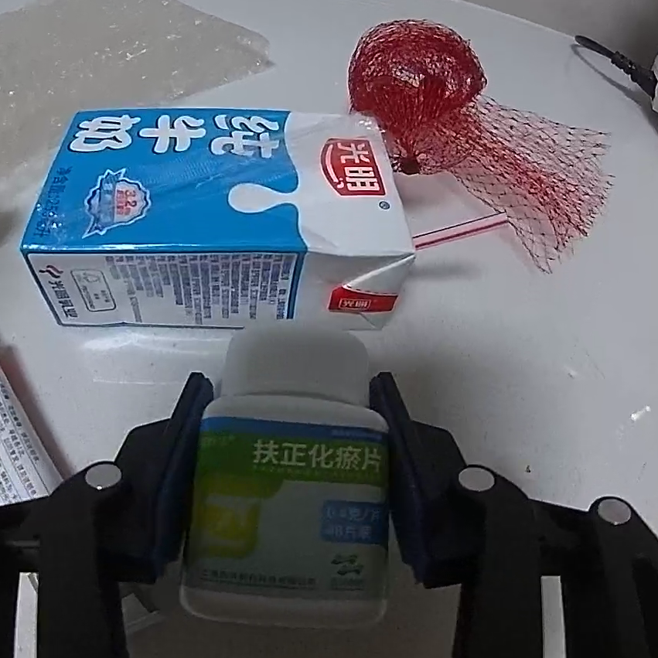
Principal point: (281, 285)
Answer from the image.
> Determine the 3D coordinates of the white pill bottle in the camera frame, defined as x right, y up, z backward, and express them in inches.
(0.0, -1.7, -3.2)
